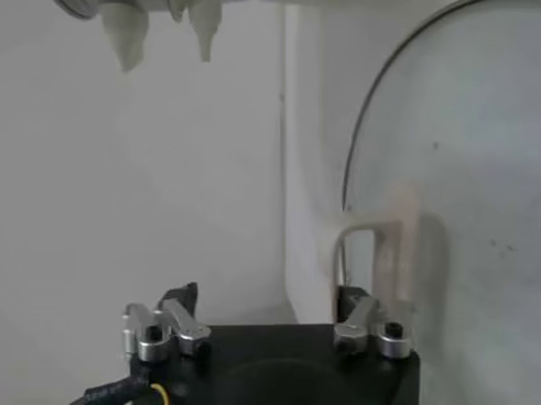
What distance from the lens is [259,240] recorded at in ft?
2.195

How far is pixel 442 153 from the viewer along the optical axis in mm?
210

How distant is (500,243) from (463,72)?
0.282 ft

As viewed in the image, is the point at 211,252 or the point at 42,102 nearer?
the point at 42,102

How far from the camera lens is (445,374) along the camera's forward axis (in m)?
0.218

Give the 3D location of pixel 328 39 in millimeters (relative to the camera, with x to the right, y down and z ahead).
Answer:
(58, -166, 377)

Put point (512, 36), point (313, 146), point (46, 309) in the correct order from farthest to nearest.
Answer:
point (46, 309), point (313, 146), point (512, 36)

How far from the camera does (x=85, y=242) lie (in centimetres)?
60.7

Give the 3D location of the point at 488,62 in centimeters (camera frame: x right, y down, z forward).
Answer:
(9.9, -6.4, 17.4)

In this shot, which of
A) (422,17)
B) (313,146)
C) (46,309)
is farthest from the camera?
(46,309)

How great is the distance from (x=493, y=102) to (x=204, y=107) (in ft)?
1.552

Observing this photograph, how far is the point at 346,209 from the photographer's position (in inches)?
14.03

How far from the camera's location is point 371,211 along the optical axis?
30.0 centimetres

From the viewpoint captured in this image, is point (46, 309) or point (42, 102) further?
point (46, 309)

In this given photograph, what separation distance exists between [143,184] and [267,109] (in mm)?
241

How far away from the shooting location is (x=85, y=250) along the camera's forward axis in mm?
611

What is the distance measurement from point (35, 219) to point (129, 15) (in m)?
0.480

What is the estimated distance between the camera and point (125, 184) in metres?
0.592

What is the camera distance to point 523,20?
155mm

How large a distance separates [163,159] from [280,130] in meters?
0.201

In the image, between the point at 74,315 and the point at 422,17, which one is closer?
the point at 422,17

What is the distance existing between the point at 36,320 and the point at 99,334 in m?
0.115

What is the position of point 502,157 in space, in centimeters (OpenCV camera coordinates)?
(10.2, -2.0, 16.9)
